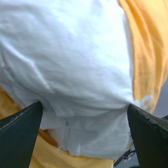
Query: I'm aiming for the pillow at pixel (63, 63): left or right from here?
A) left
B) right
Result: A) left
